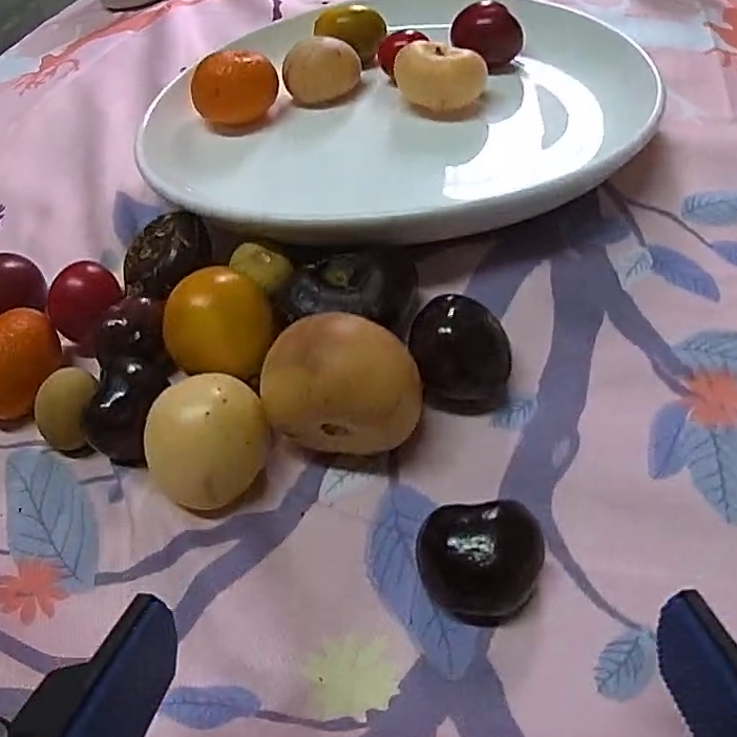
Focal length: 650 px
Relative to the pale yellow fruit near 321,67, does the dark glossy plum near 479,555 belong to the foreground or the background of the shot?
The foreground

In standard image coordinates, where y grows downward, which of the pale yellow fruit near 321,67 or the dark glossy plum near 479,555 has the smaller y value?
The pale yellow fruit

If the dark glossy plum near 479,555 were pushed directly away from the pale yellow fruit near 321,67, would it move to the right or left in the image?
Right

